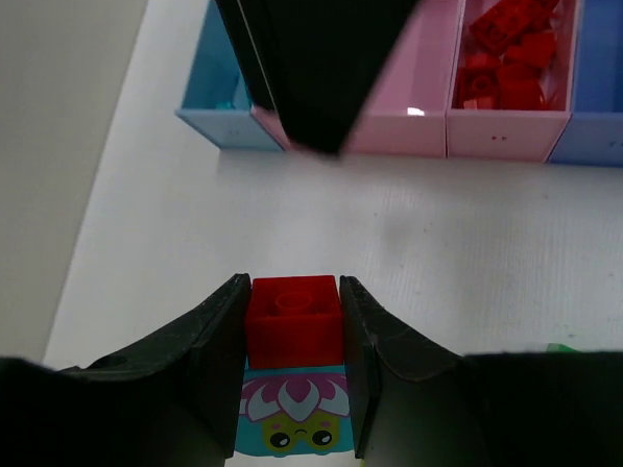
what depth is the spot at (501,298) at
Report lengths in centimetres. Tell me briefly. Depth: 30.7 cm.
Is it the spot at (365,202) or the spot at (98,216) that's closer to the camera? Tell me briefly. The spot at (365,202), by the look of it.
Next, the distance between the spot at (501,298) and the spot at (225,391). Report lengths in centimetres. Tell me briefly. roughly 26.3 cm
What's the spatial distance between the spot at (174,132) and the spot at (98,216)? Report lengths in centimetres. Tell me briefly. Looks like 12.6 cm.
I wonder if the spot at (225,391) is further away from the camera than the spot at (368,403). yes
